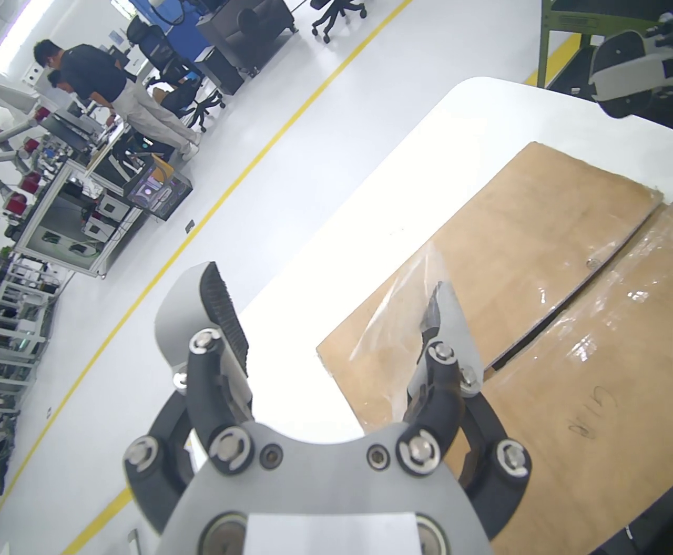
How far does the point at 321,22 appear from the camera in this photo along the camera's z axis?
225.8cm

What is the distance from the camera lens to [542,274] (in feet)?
0.647

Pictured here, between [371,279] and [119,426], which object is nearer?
[371,279]

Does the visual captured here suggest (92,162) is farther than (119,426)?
Yes

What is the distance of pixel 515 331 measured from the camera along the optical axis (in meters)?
0.194

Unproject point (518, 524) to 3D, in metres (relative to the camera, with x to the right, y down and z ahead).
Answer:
(0.131, 0.168, 0.153)

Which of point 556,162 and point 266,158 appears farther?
point 266,158

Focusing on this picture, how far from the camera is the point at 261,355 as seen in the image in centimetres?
52.8

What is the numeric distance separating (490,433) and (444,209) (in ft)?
1.414

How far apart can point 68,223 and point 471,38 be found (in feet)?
13.294

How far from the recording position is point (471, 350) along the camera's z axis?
3.65 inches

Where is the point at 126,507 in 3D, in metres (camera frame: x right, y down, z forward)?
(-1.236, 1.401, 1.390)

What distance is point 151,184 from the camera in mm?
2359

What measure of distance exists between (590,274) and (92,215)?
3.708m

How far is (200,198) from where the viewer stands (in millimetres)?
2382

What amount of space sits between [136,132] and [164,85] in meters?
0.789

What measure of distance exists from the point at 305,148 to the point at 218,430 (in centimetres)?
199.8

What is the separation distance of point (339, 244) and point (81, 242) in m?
3.560

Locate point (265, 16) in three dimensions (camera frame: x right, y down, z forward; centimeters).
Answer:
(-66.3, -281.7, 247.6)

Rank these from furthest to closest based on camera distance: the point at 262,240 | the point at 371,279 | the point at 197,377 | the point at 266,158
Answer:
the point at 266,158
the point at 262,240
the point at 371,279
the point at 197,377

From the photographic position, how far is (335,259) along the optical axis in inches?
20.37

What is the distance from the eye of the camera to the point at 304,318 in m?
0.506

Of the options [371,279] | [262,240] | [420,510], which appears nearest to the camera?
[420,510]
